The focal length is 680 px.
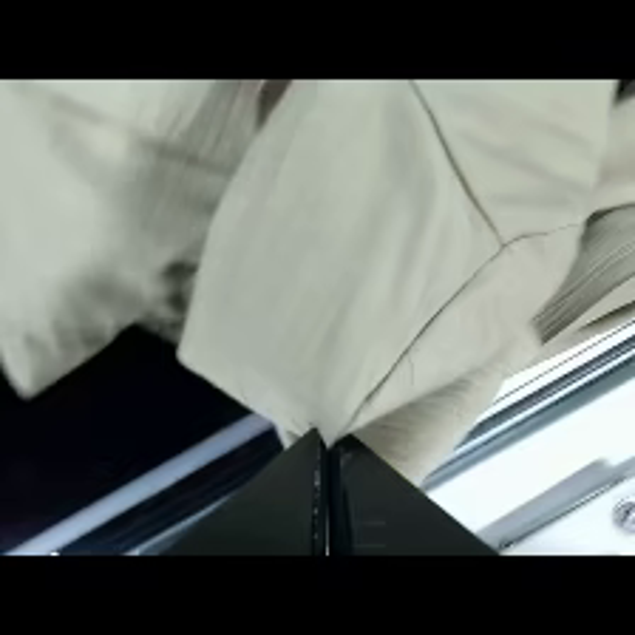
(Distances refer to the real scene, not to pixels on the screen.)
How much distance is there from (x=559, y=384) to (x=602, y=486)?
57 millimetres

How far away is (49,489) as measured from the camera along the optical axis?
0.359 m

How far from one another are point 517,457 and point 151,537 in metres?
0.198

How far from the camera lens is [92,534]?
363 mm

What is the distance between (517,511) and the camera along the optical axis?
0.359m

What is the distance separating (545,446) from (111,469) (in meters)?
0.227

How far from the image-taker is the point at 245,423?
13.92 inches

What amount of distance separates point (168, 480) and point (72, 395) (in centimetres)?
6.7

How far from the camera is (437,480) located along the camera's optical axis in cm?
36.0

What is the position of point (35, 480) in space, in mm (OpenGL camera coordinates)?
(-137, -80, -358)

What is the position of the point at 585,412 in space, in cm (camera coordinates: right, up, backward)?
(14.9, -4.3, -35.2)

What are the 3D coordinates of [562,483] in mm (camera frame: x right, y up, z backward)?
(140, -81, -356)

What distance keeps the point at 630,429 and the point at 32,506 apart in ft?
1.036

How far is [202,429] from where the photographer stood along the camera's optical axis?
35.4cm

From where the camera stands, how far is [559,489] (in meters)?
0.357

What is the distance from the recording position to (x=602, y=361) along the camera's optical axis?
1.148ft

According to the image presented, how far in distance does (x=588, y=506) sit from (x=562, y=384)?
0.206 ft

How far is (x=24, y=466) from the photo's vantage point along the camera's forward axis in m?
0.356
